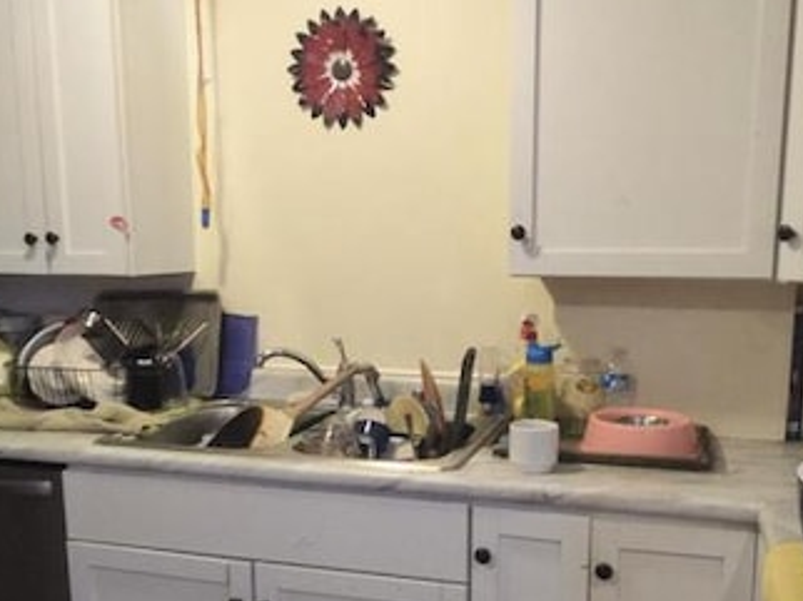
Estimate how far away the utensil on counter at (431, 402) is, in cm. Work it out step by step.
Edge pixels: (427, 363), (434, 456)
Actual size ≈ 20.9 cm
Apparent size = sqrt((434 - 427)^2 + (456 - 363)^2) = 93 px
Focal length ≈ 820 px
Distance = focal length * actual size / apparent size = 820 * 20.9 / 93 = 184.3 cm
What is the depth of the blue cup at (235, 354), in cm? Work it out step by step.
Edge pixels: (241, 313), (235, 399)
Actual size ≈ 24.8 cm
Apparent size = sqrt((241 - 235)^2 + (399 - 313)^2) = 86 px
Distance = focal length * actual size / apparent size = 820 * 24.8 / 86 = 236.5 cm
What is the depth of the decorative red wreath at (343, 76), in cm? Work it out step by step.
Edge pixels: (342, 7), (342, 130)
Actual size ≈ 32.6 cm
Apparent size = 130 - 7 = 123 px
Distance = focal length * actual size / apparent size = 820 * 32.6 / 123 = 217.3 cm
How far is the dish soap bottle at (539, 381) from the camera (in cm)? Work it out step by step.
Edge pixels: (542, 343), (538, 420)
Actual size ≈ 18.1 cm
Apparent size = sqrt((542 - 538)^2 + (420 - 343)^2) = 77 px
Distance = focal length * actual size / apparent size = 820 * 18.1 / 77 = 192.8 cm
